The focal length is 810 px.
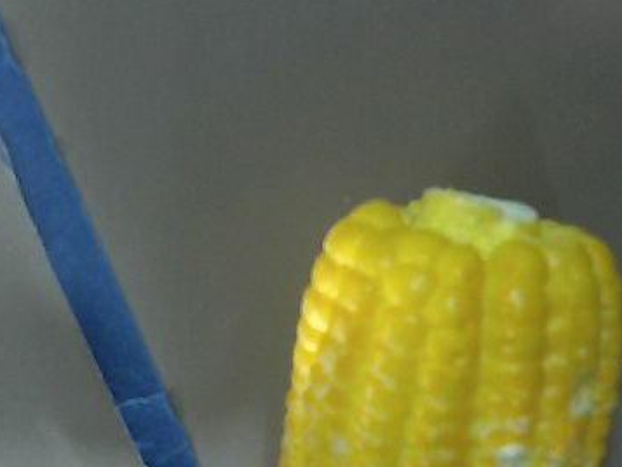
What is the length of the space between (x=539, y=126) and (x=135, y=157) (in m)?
0.075

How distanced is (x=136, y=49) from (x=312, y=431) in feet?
0.240

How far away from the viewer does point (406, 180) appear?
5.97 inches

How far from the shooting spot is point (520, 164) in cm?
15.2

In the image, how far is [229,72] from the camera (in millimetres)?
146

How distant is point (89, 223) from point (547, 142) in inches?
3.43

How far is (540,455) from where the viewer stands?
0.372 feet

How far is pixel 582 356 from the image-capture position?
0.370 feet

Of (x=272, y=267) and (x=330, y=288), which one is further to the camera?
(x=272, y=267)

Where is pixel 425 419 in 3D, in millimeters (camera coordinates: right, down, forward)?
(16, 26, 112)

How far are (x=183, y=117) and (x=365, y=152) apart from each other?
3.4 centimetres

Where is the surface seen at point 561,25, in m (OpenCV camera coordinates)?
(0.046, -0.038, 0.146)

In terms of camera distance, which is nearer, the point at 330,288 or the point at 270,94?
the point at 330,288

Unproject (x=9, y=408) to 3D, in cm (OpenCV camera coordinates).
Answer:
(-5.8, 3.4, 15.9)

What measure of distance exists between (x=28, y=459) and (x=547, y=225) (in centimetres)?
10.9

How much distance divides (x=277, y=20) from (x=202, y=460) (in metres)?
0.087

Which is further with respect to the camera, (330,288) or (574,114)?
(574,114)

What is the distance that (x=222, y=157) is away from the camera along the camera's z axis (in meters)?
0.150

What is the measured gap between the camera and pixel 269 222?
153 millimetres

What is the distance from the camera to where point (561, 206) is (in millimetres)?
154

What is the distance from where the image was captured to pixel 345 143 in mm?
150
